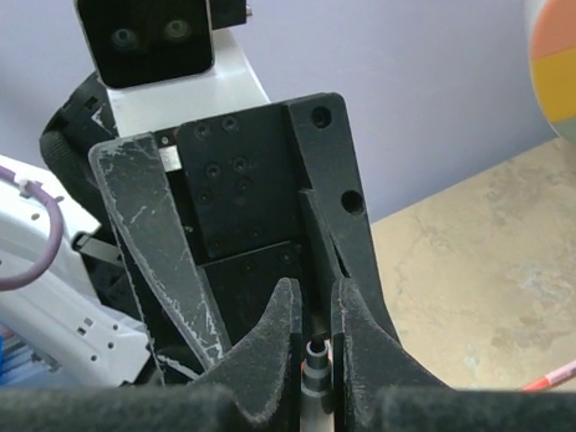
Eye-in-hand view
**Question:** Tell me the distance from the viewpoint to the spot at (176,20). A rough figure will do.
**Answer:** About 19 cm.

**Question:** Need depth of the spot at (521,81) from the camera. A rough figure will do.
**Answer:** About 75 cm.

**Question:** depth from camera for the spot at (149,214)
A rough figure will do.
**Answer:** About 18 cm.

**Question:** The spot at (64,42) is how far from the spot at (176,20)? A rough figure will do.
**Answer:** About 60 cm.

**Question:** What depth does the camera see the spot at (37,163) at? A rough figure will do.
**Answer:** About 78 cm.

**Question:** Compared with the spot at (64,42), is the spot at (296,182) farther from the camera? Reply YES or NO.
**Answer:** NO.

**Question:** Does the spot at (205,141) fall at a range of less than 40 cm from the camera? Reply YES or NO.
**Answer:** YES.

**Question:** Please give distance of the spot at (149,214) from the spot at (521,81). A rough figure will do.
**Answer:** About 71 cm.

